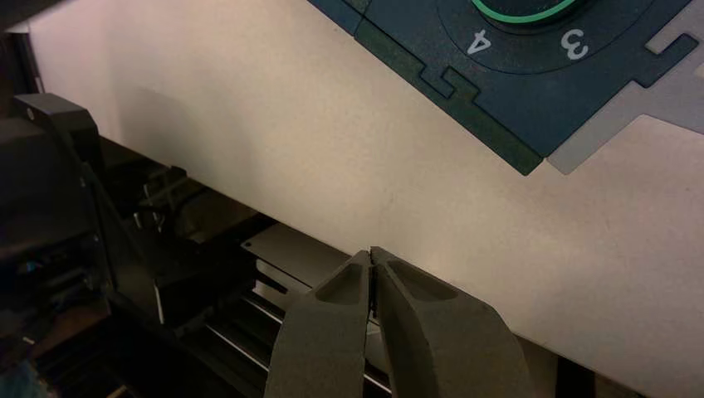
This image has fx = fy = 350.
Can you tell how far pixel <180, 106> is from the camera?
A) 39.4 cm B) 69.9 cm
A
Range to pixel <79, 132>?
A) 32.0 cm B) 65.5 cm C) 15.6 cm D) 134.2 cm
A
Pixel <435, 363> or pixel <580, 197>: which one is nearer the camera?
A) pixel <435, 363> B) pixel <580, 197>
A
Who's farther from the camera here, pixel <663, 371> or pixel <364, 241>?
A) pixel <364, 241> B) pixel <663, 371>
A
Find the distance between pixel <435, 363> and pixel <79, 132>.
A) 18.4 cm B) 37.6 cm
B
